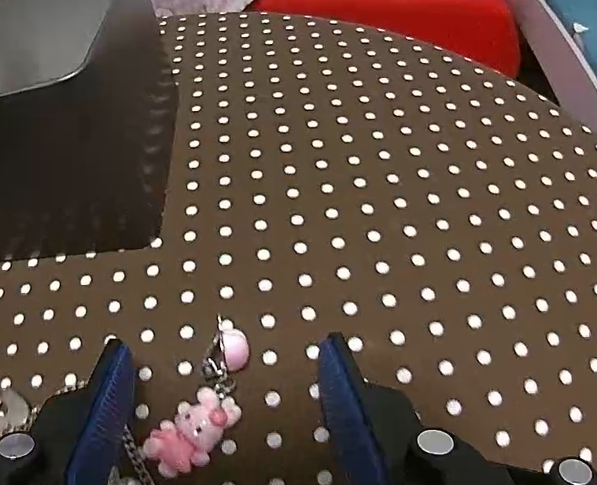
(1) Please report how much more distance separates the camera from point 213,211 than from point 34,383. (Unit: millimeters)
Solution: around 38 millimeters
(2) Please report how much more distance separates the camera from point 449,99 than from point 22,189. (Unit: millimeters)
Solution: around 67 millimeters
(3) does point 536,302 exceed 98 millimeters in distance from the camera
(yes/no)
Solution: yes
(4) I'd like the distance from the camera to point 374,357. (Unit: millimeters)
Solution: around 131 millimeters
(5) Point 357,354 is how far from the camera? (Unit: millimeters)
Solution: around 132 millimeters
